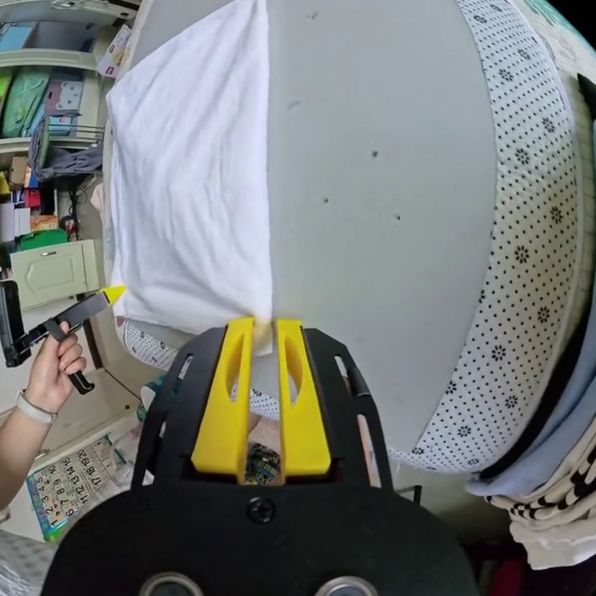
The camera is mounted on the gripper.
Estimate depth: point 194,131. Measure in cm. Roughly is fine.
17

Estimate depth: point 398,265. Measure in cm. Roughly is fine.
15

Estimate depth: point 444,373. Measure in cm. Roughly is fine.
15

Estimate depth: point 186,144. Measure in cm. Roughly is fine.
18

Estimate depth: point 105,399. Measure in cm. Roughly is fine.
148

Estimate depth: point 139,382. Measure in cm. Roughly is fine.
148

